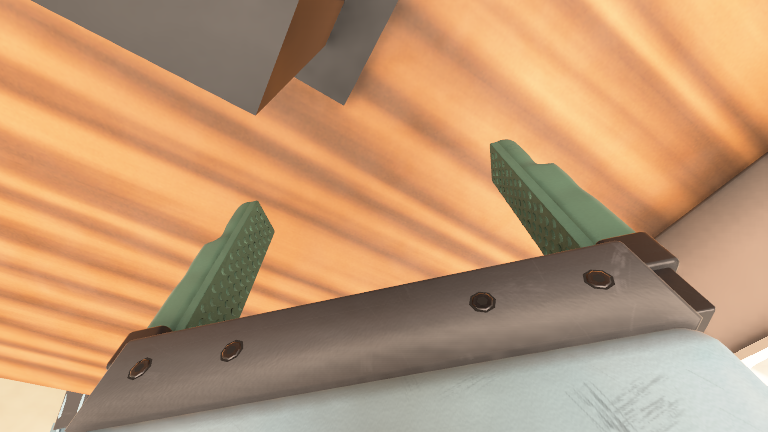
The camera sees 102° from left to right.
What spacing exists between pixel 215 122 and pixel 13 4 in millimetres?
91

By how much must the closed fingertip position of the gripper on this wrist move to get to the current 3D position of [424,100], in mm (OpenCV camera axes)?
(27, -51, 20)

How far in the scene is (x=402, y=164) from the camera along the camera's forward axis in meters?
0.193

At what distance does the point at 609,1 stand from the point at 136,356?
224 millimetres

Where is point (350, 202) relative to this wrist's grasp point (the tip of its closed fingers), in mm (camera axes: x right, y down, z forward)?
(-17, 4, 54)

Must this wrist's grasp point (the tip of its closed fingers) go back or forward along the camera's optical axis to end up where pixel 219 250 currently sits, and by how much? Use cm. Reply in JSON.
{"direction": "back", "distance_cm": 3.2}

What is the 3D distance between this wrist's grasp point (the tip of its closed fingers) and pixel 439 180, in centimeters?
6.3

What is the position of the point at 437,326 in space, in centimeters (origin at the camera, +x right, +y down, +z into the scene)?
(1.0, 2.0, 5.7)

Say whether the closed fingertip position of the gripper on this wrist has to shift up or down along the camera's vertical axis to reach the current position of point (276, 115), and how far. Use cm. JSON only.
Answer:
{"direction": "up", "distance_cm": 4.3}

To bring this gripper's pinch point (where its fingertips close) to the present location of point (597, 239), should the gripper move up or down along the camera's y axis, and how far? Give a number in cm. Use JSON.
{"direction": "down", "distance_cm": 1.8}

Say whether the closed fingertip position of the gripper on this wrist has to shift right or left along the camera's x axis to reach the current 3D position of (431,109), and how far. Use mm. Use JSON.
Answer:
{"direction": "right", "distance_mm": 31}

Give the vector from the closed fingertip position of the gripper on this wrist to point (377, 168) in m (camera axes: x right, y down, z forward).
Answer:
(0.001, -0.017, 0.041)

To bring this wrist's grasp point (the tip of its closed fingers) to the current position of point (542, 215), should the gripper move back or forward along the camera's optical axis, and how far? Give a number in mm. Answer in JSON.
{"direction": "back", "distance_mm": 52}

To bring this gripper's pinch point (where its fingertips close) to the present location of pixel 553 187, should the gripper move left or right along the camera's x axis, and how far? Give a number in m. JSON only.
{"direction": "right", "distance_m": 0.059}

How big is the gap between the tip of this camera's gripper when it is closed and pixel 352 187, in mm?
51

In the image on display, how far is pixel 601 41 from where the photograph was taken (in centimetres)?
16.0

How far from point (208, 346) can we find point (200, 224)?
170mm

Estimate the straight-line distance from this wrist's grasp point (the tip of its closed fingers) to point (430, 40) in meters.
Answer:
0.079

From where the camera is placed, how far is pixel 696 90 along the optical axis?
6.91 inches

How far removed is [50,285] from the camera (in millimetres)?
235
